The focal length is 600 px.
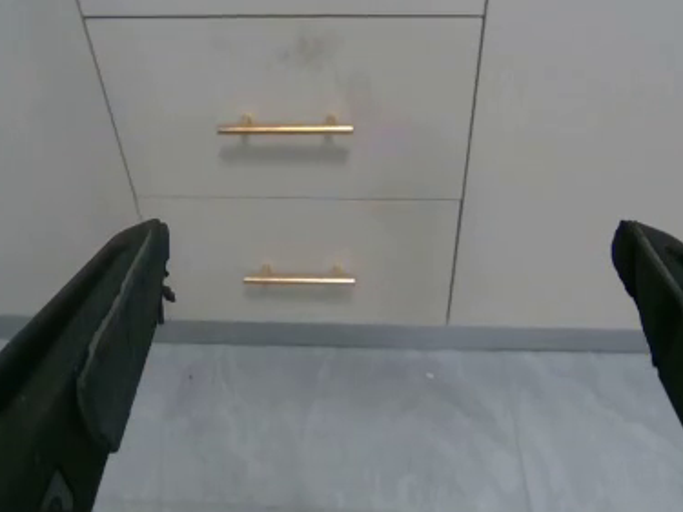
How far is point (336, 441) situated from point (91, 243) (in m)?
0.445

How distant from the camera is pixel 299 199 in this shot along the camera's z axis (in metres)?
0.773

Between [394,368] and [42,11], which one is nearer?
[42,11]

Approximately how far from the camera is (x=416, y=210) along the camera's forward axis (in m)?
0.778

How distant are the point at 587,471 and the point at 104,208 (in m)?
0.743

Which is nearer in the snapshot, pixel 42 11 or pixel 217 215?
pixel 42 11

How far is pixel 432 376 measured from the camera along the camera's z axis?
90.2 cm

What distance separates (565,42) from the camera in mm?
630

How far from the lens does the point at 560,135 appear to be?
0.706m

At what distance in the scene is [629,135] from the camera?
0.706 m

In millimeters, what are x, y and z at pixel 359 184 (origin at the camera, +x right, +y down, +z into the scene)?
(22, -91, 754)

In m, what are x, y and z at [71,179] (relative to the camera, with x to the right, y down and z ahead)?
(-0.348, -0.099, 0.768)

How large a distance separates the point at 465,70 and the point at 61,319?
24.70 inches

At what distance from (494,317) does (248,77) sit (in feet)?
1.722

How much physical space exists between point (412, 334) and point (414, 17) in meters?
0.493

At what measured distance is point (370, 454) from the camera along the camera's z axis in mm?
832

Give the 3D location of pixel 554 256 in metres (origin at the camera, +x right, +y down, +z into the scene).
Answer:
(0.300, -0.001, 0.834)

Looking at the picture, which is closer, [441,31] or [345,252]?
[441,31]

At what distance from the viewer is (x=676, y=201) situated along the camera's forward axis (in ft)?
2.520

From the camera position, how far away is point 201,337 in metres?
0.970

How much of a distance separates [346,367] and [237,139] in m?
0.395
